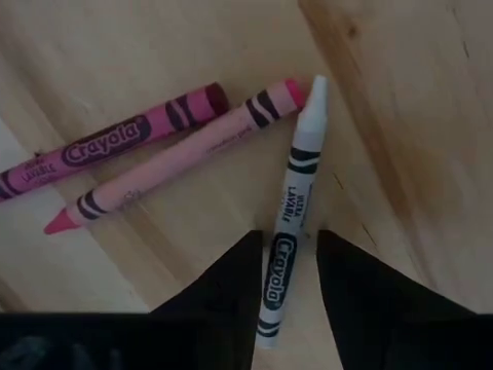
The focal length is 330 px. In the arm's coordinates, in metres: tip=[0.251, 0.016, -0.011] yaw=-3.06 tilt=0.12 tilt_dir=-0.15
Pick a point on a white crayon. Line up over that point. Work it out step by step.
White crayon: at (287, 210)
Where the gripper would land: (297, 246)
Gap right in the image ≈ -0.003 m
Gap up in the image ≈ 0.015 m
Image right, in the arm's axes = (cos(yaw), sin(yaw)) = (cos(-3.06), sin(-3.06)) = (-0.997, -0.082)
Image up, in the arm's axes = (-sin(yaw), cos(yaw)) = (0.082, -0.997)
Move = gap right * image right + gap up * image up = -0.003 * (-0.997, -0.082) + 0.015 * (0.082, -0.997) = (0.004, -0.015) m
Goal = tip + move = (0.251, 0.016) + (0.004, -0.015) = (0.255, 0.001) m
Distance to move = sqrt(0.004^2 + (-0.015)^2) = 0.016 m
Lined up before moving (within 0.02 m)? 0.016 < 0.02, so yes
